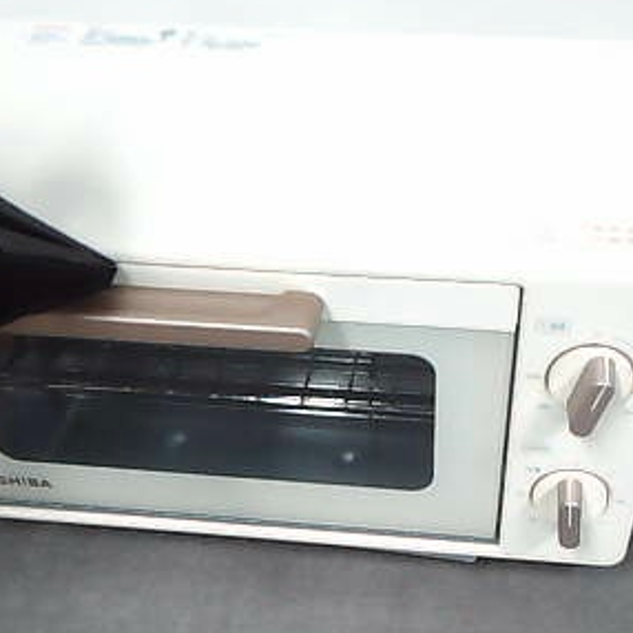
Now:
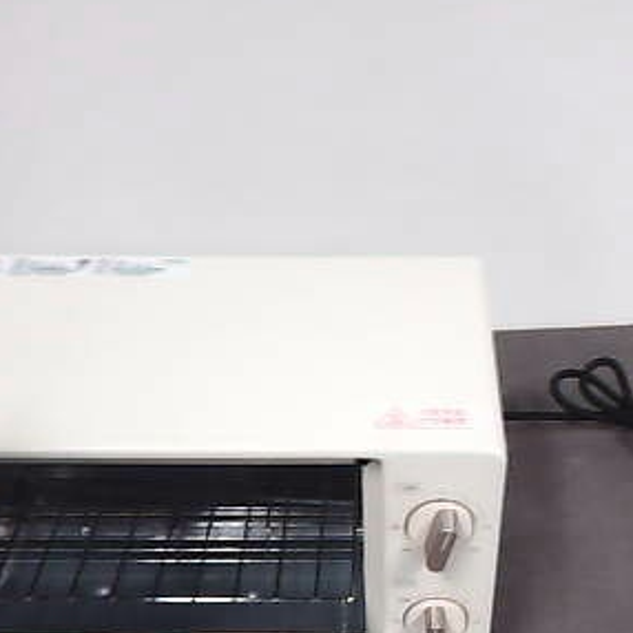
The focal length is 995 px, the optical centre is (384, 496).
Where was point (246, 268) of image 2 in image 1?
[366, 48]
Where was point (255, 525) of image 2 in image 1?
[358, 372]
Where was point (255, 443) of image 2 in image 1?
[366, 256]
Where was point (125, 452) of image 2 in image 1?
[204, 259]
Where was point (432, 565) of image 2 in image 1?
[576, 428]
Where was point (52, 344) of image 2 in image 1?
[126, 126]
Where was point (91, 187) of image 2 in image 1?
out of view
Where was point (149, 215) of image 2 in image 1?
[254, 2]
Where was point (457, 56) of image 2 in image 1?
out of view
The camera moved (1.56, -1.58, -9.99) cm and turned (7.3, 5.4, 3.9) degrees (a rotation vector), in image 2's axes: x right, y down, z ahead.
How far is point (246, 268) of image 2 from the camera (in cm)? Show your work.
In image 1: (366, 48)
Lens distortion: small
Corrected for the turn = (366, 48) rotated by (-7.3, -5.4, -3.9) degrees = (250, 196)
Parallax in y = 196 − 268 = -72 px
Pixels from centre = 196 − 496 = -300 px
Depth = (focal length × move down − pixels from centre × move ahead) / parallax = (995 × (-1.58) − (-300) × (-9.99)) / (-72) = (-1572.1 − 2997) / (-72) = -4569.1 / (-72) = 63.5 cm
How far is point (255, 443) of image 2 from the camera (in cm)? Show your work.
In image 1: (366, 256)
Lens distortion: small
Corrected for the turn = (366, 256) rotated by (-7.3, -5.4, -3.9) degrees = (261, 391)
Parallax in y = 391 − 443 = -52 px
Pixels from centre = 391 − 496 = -105 px
Depth = (focal length × move down − pixels from centre × move ahead) / parallax = (995 × (-1.58) − (-105) × (-9.99)) / (-52) = (-1572.1 − 1048.95) / (-52) = -2621.05 / (-52) = 50.4 cm
